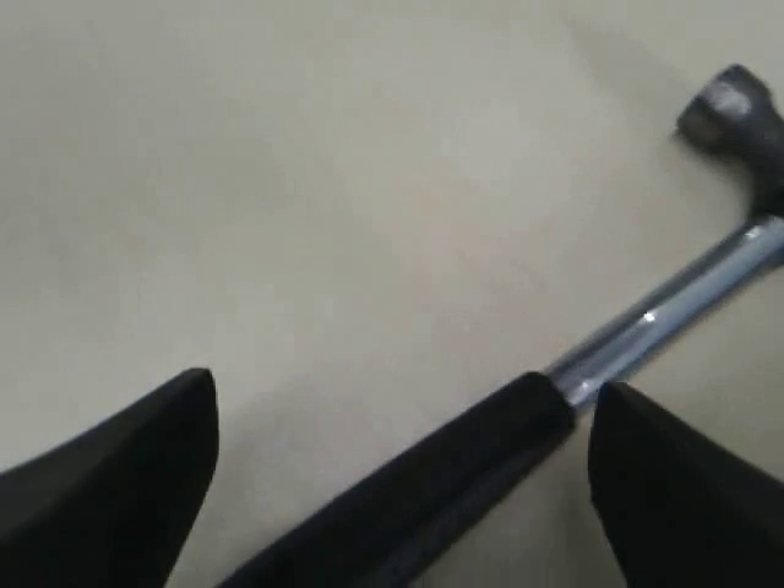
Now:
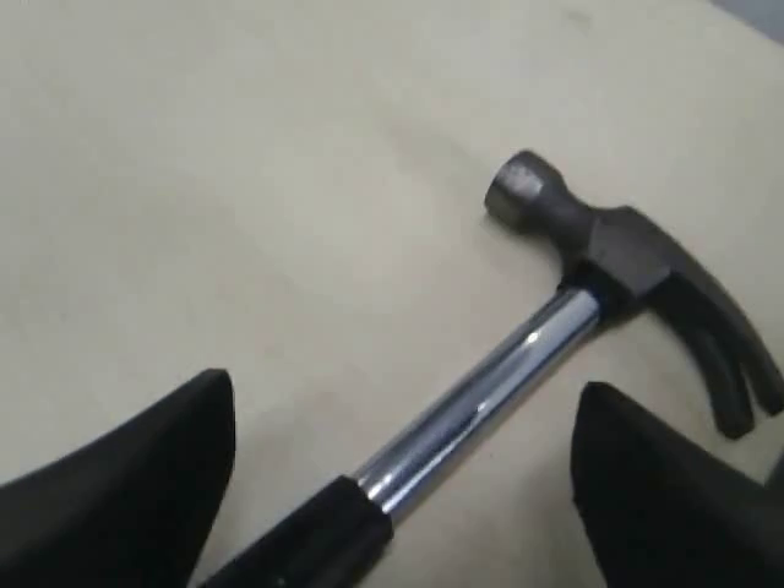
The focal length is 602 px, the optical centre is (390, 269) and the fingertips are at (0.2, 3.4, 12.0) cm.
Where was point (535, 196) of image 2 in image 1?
[741, 117]
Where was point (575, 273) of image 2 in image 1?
[772, 201]
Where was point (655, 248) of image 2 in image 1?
out of view
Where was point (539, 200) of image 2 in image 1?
[745, 122]
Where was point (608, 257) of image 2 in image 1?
out of view
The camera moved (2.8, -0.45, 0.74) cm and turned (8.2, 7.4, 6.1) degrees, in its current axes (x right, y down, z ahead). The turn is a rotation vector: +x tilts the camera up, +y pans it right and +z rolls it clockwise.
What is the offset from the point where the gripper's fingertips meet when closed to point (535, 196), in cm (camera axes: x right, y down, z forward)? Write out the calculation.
In image 1: (741, 117)
Lens distortion: small
Corrected for the turn = (741, 117) rotated by (-8.2, -7.4, -6.1) degrees = (624, 183)
Shift in x = 624 - 535 = 89 px
Pixels from centre = 624 - 390 = 234 px
Depth = (focal length × move right - pixels from centre × move ahead) / shift = (602 × 2.8 - 234 × 0.74) / 89 = (1685.6 - 173.16) / 89 = 1512.44 / 89 = 17.0 cm
Right of the camera = (x - centre x) × depth / focal length = (535 - 390) × 17.0 / 602 = 4.1 cm
Down from the camera = (y - centre y) × depth / focal length = (196 - 269) × 17.0 / 602 = -2.1 cm
Offset = (right, down, depth) - fingertips = (4.1, -2.1, 17.0) - (0.2, 3.4, 12.0) = (3.9, -5.5, 5.0) cm
Between the fingers? no
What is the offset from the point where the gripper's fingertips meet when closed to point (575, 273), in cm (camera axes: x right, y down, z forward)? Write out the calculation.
In image 1: (772, 201)
Lens distortion: small
Corrected for the turn = (772, 201) rotated by (-8.2, -7.4, -6.1) degrees = (664, 256)
Shift in x = 664 - 575 = 89 px
Pixels from centre = 664 - 390 = 274 px
Depth = (focal length × move right - pixels from centre × move ahead) / shift = (602 × 2.8 - 274 × 0.74) / 89 = (1685.6 - 202.76) / 89 = 1482.84 / 89 = 16.7 cm
Right of the camera = (x - centre x) × depth / focal length = (575 - 390) × 16.7 / 602 = 5.1 cm
Down from the camera = (y - centre y) × depth / focal length = (273 - 269) × 16.7 / 602 = 0.1 cm
Offset = (right, down, depth) - fingertips = (5.1, 0.1, 16.7) - (0.2, 3.4, 12.0) = (4.9, -3.3, 4.7) cm
Between the fingers? no
